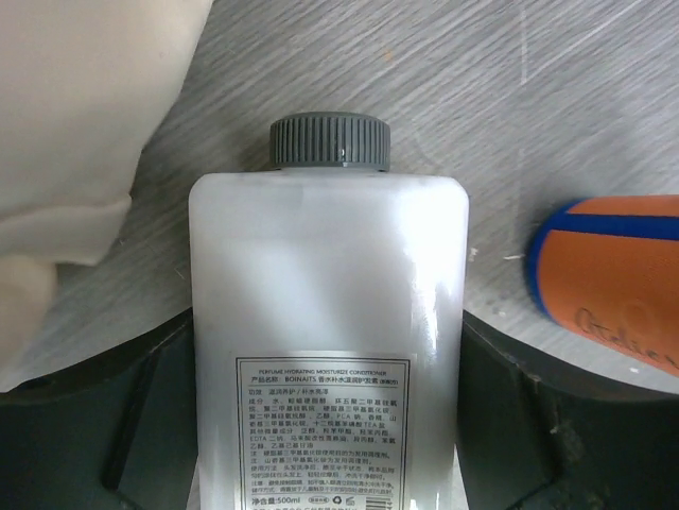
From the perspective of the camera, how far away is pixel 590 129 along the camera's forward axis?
0.552 feet

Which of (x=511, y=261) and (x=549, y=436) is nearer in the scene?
(x=549, y=436)

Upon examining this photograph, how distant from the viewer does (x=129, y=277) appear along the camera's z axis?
0.495 feet

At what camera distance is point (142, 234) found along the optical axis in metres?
0.150

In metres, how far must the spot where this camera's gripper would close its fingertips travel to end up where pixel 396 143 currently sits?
0.068

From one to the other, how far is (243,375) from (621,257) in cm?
11.7

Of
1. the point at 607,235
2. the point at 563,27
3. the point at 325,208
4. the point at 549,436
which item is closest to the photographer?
the point at 549,436

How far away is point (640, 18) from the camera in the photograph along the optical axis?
165 mm

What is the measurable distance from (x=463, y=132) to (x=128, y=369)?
139 millimetres

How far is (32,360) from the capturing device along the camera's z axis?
150 millimetres

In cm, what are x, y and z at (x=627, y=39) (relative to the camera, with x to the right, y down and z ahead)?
(11.8, -8.8, 16.5)

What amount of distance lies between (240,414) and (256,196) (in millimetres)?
53

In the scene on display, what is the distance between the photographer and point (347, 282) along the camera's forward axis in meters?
0.097

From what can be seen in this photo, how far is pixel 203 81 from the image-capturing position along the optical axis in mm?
145

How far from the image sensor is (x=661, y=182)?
0.577 ft

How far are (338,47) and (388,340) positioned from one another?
109mm

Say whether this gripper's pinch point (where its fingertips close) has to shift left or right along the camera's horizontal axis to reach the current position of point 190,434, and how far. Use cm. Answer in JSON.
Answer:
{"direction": "left", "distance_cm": 4.0}

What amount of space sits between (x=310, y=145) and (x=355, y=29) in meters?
0.077

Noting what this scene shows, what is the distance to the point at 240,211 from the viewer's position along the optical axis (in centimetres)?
9.7

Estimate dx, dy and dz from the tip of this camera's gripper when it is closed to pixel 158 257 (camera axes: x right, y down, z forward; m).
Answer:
(-0.062, -0.019, 0.002)

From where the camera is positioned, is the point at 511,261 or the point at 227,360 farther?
the point at 511,261

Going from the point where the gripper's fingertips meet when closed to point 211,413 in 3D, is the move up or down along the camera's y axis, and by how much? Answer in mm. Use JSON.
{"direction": "down", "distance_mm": 20}

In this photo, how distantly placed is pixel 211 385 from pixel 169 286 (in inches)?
2.47

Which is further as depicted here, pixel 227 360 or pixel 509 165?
pixel 509 165

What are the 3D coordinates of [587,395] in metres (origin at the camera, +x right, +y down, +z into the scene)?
(0.039, 0.021, 0.064)

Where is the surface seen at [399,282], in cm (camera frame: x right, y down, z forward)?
(1.5, 0.5, 9.7)

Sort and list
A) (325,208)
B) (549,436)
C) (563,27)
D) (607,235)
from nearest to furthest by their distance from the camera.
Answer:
(549,436) → (325,208) → (607,235) → (563,27)
